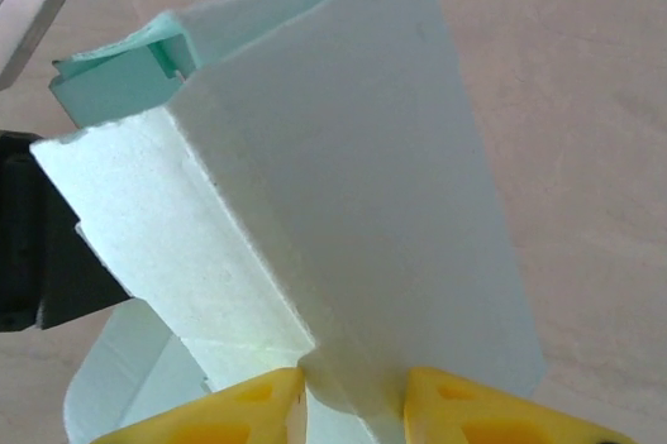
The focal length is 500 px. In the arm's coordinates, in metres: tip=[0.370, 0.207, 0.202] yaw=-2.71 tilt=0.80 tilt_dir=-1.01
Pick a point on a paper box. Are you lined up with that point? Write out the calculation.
Paper box: pixel (328, 180)
Going straight down, the gripper lands at: (355, 394)
Error right in the picture: about 0.000 m
Error up in the picture: about 0.035 m
Picture right, in the arm's axes = (cos(yaw), sin(yaw)) = (cos(-2.71), sin(-2.71)) = (-0.908, -0.418)
Picture up, in the arm's axes = (-sin(yaw), cos(yaw)) = (0.418, -0.908)
Move = error right * picture right + error up * picture up = 0.000 * (-0.908, -0.418) + 0.035 * (0.418, -0.908) = (0.015, -0.032) m
New position = tip + move = (0.370, 0.207) + (0.015, -0.032) = (0.385, 0.175) m
Distance to move = sqrt(0.015^2 + (-0.032)^2) = 0.035 m
Lined up (within 0.02 m)? 0.035 >= 0.02, so no
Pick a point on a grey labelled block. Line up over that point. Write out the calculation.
Grey labelled block: pixel (5, 9)
Going straight down, the gripper lands at: (355, 394)
Error right in the picture: about -0.106 m
Error up in the picture: about 0.109 m
Picture right, in the arm's axes = (cos(yaw), sin(yaw)) = (cos(-2.71), sin(-2.71)) = (-0.908, -0.418)
Picture up, in the arm's axes = (-sin(yaw), cos(yaw)) = (0.418, -0.908)
Move = error right * picture right + error up * picture up = -0.106 * (-0.908, -0.418) + 0.109 * (0.418, -0.908) = (0.142, -0.055) m
New position = tip + move = (0.370, 0.207) + (0.142, -0.055) = (0.512, 0.152) m
Distance to move = sqrt(0.142^2 + (-0.055)^2) = 0.152 m
Lined up already (within 0.02 m)? 0.152 >= 0.02, so no
